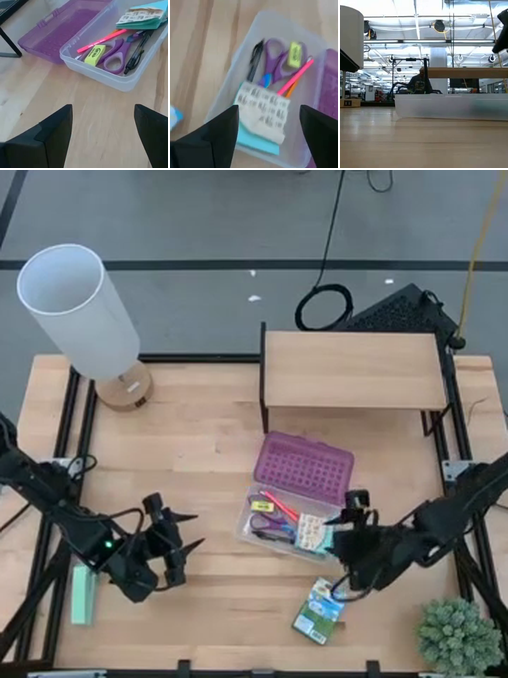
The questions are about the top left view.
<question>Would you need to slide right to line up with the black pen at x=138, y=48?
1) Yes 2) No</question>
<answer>1)</answer>
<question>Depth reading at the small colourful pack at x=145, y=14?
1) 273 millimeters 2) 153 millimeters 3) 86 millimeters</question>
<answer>1)</answer>
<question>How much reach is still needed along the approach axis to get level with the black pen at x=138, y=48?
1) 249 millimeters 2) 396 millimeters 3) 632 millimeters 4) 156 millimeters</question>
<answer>4)</answer>
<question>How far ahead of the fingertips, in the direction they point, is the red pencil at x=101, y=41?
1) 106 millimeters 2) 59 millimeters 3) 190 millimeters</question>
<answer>3)</answer>
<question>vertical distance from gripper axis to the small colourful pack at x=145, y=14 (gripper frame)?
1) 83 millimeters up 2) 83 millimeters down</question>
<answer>1)</answer>
